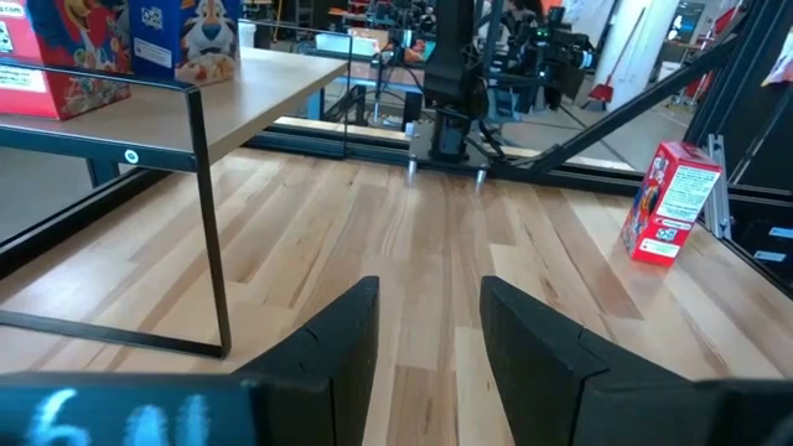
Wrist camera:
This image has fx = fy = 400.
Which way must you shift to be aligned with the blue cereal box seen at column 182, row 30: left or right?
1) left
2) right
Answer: 1
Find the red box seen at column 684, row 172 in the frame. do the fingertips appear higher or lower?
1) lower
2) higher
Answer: 1
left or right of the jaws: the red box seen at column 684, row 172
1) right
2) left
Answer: 1
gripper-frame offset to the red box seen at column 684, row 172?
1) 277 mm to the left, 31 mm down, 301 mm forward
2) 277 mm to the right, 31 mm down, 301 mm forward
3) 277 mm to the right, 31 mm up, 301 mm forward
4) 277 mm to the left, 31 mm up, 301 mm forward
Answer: 2
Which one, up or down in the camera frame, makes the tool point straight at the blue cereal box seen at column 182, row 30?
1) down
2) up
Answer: 2
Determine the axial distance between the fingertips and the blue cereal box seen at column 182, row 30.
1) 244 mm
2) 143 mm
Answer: 1
